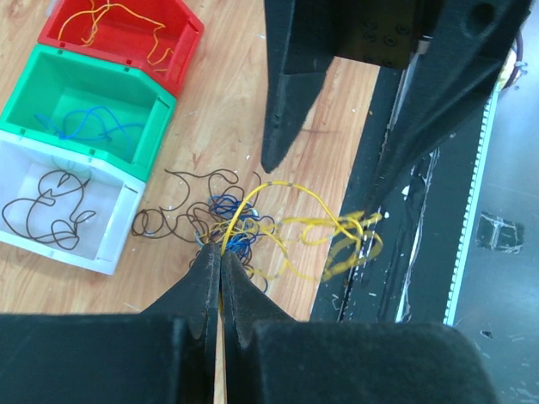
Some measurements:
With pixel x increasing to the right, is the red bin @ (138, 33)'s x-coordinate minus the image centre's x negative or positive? Negative.
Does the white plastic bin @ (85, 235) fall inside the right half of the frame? No.
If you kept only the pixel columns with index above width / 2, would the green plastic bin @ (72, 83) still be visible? No.
